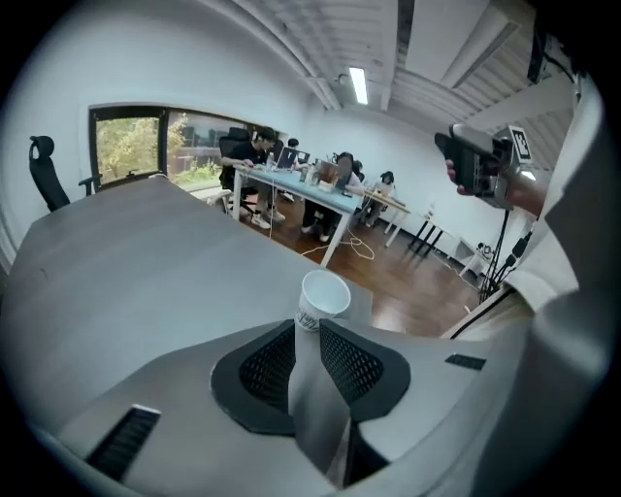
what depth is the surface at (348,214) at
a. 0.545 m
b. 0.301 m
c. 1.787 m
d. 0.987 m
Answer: d
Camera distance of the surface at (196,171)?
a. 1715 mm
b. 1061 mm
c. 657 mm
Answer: a
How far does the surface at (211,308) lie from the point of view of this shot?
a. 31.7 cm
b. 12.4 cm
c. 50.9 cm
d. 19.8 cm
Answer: d
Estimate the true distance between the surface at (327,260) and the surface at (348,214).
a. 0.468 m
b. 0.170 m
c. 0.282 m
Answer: a
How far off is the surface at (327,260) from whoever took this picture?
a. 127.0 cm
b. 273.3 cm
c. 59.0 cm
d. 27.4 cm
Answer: a
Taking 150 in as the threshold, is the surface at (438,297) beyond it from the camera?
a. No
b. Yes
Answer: a
